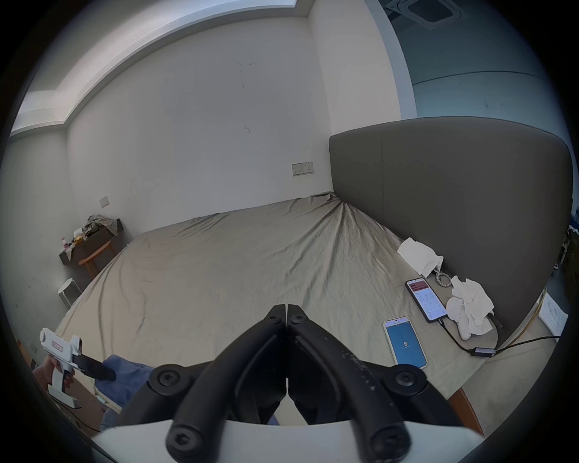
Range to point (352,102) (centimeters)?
83.2 centimeters
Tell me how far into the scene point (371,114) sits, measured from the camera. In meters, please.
0.707 meters
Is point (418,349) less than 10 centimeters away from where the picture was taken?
No
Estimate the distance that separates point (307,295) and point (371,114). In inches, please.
36.5 inches
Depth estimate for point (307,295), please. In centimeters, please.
48.9 centimeters
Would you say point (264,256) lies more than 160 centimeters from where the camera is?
No
